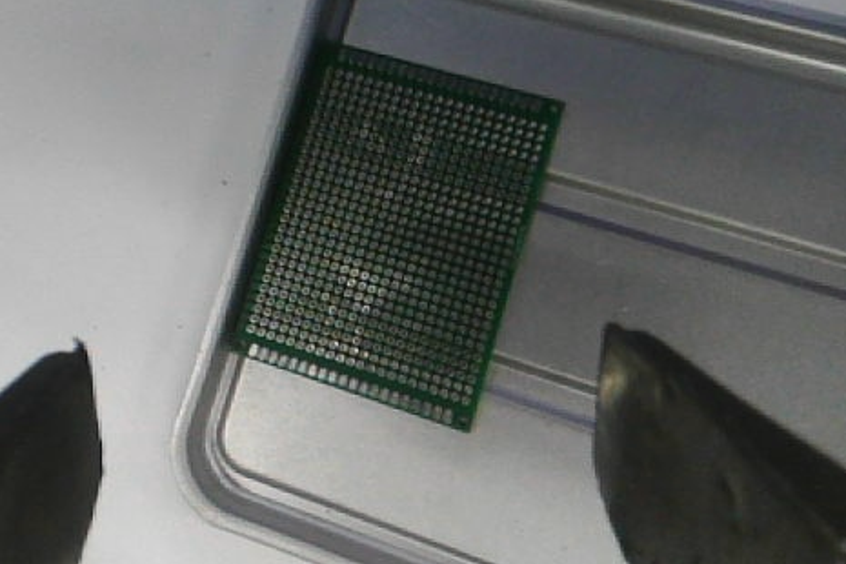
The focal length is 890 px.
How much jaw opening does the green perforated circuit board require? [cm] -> 6.3 cm
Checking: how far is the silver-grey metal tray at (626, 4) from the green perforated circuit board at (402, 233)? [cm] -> 7.6 cm
